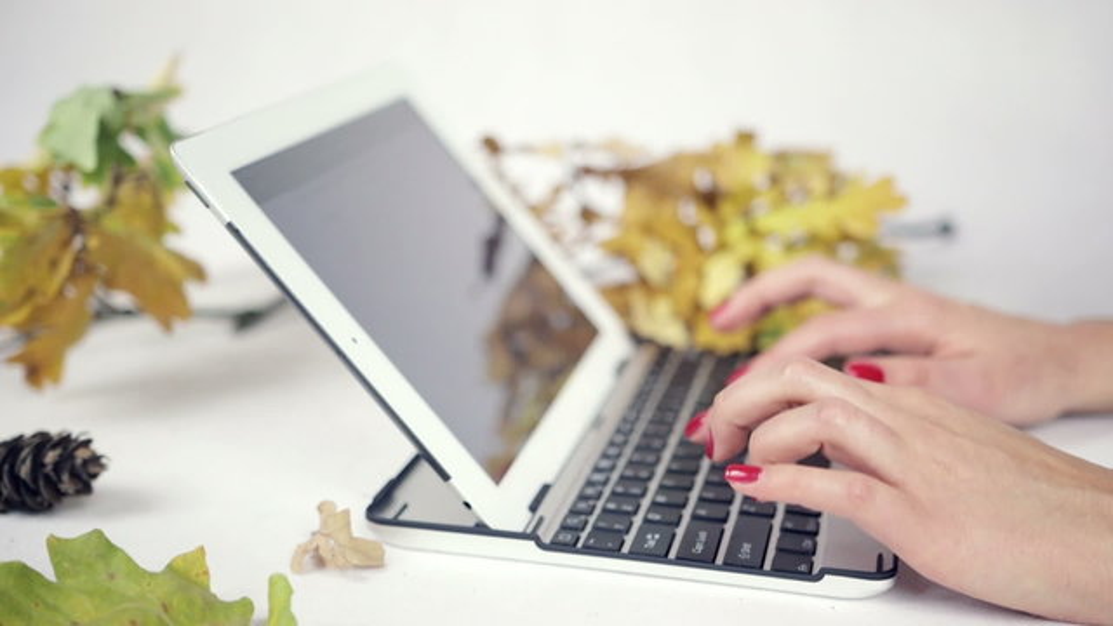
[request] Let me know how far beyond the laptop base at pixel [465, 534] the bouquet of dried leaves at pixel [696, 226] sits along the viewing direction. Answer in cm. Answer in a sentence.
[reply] The bouquet of dried leaves at pixel [696, 226] sits 20.2cm further back.
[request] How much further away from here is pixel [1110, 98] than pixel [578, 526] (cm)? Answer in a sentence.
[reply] I'd say 45.1cm.
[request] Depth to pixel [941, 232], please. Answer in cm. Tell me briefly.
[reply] Roughly 90.6cm.
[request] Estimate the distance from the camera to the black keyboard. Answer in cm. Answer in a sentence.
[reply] I'd say 61.1cm.
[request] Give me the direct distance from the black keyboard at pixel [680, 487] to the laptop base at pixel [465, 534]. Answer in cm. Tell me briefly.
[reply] roughly 7.8cm
